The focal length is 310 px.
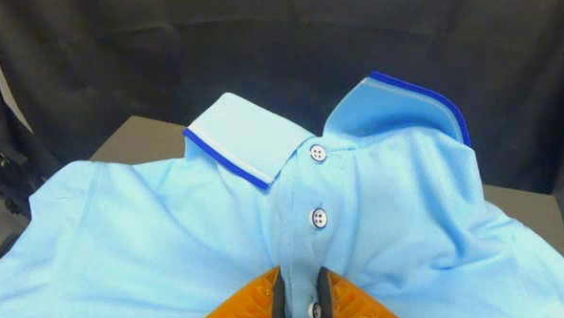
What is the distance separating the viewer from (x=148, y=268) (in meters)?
0.16

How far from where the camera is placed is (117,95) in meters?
0.78

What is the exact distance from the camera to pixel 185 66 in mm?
733

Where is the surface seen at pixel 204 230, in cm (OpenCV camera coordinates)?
(-4.7, 4.9, 18.0)

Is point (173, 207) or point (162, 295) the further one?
point (173, 207)

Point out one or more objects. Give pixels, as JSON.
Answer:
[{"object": "light-blue polo shirt", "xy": [302, 229]}]

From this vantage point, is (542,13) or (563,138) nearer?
(542,13)

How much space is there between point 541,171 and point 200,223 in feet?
2.87

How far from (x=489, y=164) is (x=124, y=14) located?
42.73 inches

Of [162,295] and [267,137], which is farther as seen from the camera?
[267,137]

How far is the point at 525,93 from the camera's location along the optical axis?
58.4 cm

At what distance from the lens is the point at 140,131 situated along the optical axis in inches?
10.98

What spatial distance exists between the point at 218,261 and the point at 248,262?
0.056 feet

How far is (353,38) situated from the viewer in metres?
0.62

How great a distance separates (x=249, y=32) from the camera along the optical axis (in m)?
0.66

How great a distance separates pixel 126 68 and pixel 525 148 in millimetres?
1123

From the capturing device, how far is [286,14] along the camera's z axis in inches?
24.30

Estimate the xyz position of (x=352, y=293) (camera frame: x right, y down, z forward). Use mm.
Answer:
(29, 66, 120)
